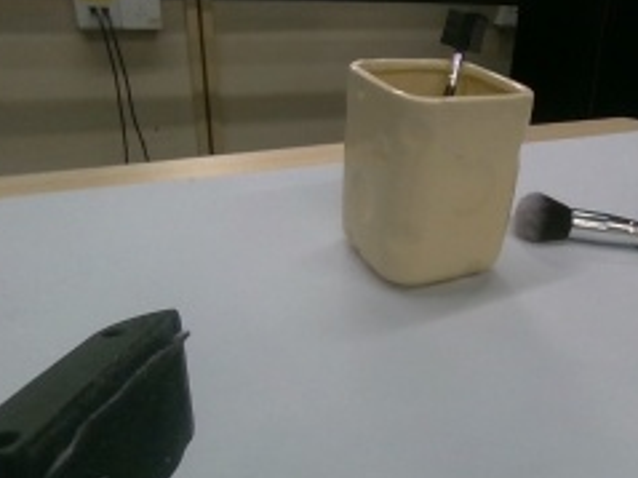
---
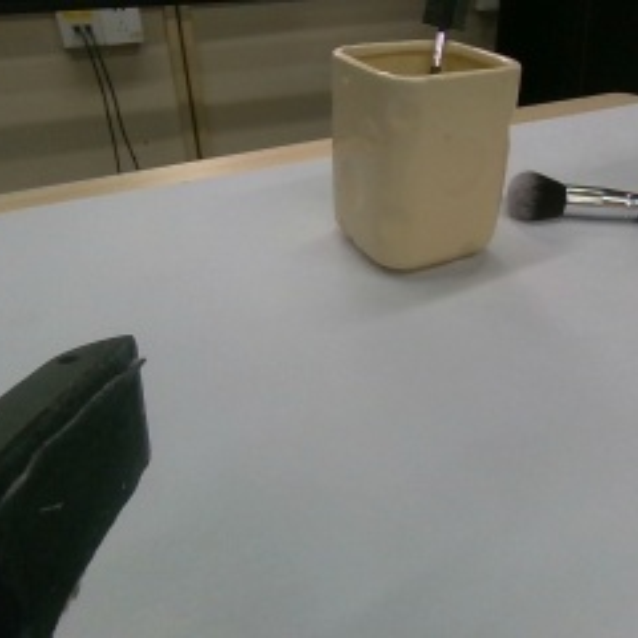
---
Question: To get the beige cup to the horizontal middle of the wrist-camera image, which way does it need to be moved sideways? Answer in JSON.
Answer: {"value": "left"}

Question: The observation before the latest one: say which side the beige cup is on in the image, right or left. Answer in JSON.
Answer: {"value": "right"}

